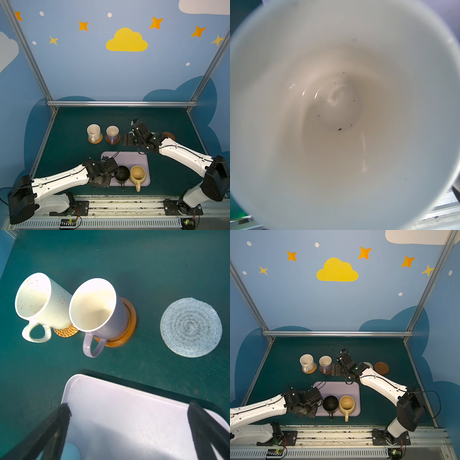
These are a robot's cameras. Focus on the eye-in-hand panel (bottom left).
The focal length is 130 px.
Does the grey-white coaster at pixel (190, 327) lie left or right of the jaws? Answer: right
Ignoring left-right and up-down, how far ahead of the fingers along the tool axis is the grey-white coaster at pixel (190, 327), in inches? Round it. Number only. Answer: 6
